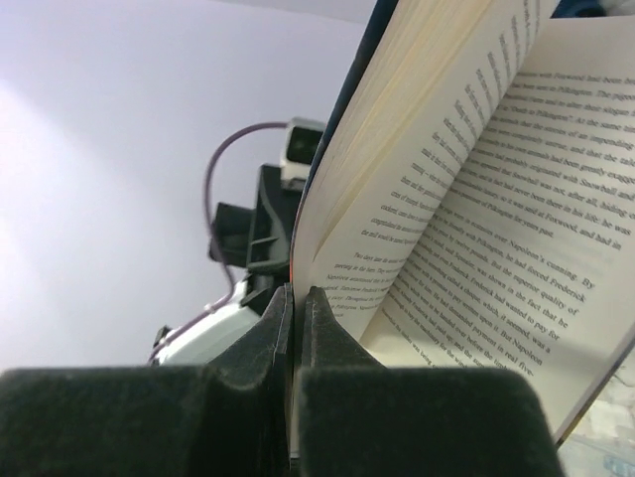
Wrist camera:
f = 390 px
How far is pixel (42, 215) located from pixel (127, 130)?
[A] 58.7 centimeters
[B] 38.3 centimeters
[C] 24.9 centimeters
C
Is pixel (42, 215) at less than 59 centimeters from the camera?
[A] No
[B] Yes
A
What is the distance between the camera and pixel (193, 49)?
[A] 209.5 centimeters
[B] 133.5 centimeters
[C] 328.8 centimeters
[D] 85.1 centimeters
D
